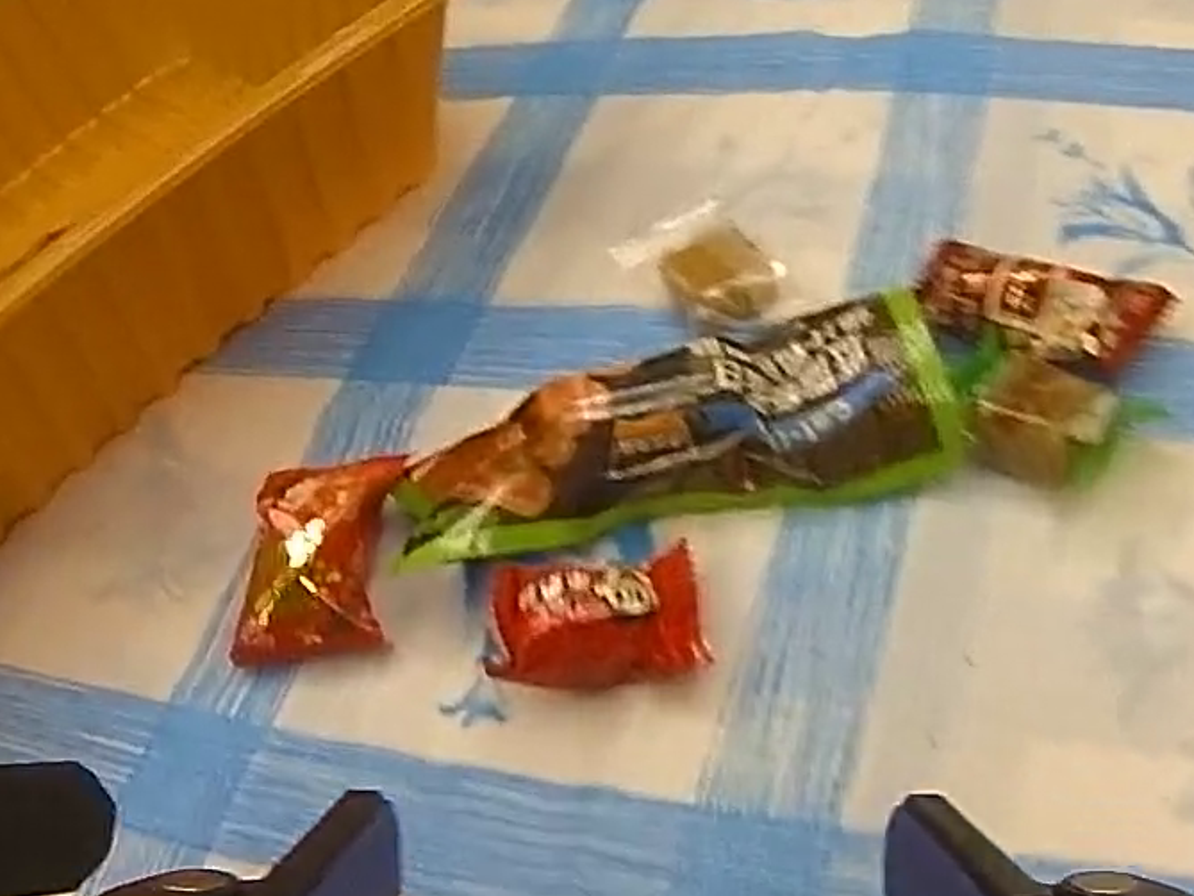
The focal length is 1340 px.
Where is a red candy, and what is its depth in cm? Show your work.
Location: (568, 623)
Edges: (493, 636), (698, 608)
Apparent size = √((698 - 493)² + (636 - 608)²) = 207 px
True size ≈ 3.6 cm
Distance = focal length × true size / apparent size = 1340 × 3.6 / 207 = 23.3 cm
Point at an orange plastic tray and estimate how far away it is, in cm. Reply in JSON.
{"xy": [141, 124], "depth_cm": 41.5}
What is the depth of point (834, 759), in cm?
21.9
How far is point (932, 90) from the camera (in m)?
0.336
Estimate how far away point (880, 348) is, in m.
0.250
